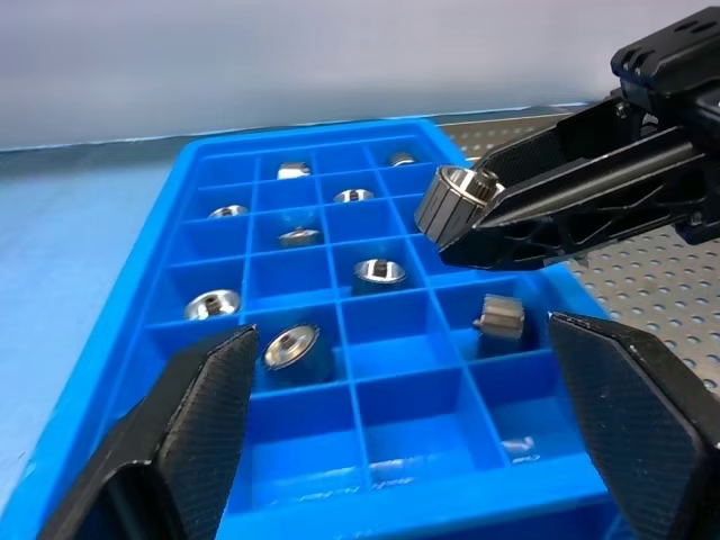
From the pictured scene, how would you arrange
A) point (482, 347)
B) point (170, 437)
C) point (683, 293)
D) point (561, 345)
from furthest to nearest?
point (683, 293) > point (482, 347) > point (561, 345) > point (170, 437)

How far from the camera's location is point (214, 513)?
0.07 meters

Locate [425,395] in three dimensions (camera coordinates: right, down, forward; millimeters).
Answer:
(31, 58, 211)

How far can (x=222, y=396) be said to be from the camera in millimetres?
80

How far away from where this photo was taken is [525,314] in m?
0.24

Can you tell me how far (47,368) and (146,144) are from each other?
14.70 inches

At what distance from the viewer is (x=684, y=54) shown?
0.13 metres

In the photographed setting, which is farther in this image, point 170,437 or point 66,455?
point 66,455

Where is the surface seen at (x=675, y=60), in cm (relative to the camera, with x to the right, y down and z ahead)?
(9.0, -6.1, 12.6)

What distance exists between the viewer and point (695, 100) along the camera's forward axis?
4.91 inches

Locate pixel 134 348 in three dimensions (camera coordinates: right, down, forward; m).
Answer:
(-0.104, 0.035, 0.205)

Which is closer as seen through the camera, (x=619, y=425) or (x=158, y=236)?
(x=619, y=425)

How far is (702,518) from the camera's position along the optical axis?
0.06m

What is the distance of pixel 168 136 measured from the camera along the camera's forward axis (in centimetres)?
58.1

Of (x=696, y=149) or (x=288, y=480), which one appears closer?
(x=696, y=149)

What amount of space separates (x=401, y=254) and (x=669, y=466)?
0.23m

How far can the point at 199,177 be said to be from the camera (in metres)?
0.37

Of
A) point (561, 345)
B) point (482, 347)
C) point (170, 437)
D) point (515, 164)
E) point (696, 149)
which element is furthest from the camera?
point (482, 347)

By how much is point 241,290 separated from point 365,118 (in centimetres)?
40.3

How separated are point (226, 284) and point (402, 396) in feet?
0.44

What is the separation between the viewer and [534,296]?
22.7 centimetres

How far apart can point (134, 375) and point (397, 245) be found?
0.17 metres

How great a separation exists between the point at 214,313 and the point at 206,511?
0.19m
